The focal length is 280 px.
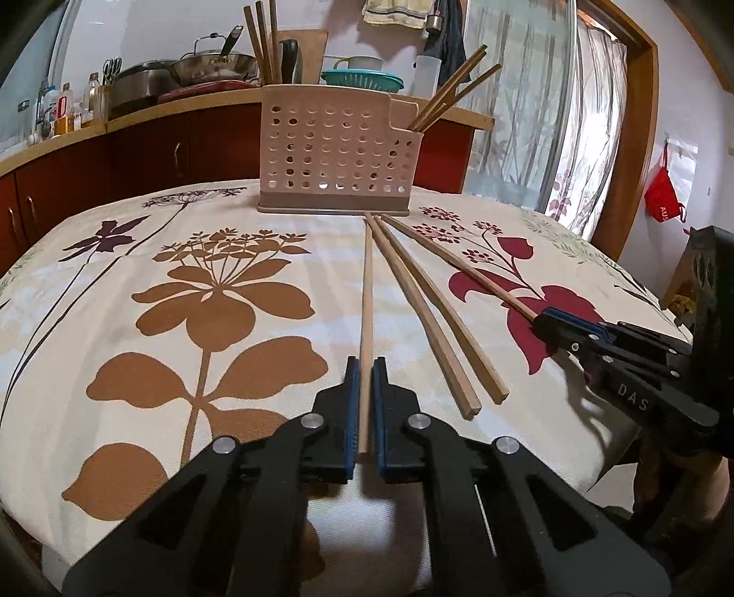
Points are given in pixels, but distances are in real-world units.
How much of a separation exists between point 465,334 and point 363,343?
6.0 cm

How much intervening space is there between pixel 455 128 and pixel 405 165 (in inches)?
16.04

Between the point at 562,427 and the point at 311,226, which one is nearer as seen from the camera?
the point at 562,427

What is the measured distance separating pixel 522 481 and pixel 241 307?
16.2 cm

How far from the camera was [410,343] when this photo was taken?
153 mm

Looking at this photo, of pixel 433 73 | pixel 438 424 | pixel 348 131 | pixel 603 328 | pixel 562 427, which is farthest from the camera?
pixel 433 73

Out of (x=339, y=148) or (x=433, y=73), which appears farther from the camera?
(x=433, y=73)

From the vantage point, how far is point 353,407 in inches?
3.57

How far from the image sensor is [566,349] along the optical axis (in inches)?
5.78

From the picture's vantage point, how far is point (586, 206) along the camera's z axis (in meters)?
1.379

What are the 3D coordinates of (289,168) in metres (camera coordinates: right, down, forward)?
(-0.084, -0.138, 0.276)

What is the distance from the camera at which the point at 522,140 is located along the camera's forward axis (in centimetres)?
119.7

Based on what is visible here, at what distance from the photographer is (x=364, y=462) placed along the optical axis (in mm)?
95

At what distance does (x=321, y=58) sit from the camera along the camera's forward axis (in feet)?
2.691

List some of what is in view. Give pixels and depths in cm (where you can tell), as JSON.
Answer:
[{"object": "pink perforated utensil holder", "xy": [336, 151], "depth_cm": 27.2}, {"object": "kitchen counter", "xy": [138, 114]}]

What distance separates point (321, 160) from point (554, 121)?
1606 mm

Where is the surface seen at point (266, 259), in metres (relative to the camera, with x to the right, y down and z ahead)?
(-0.078, -0.029, 0.211)

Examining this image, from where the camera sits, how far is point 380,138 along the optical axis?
0.274m
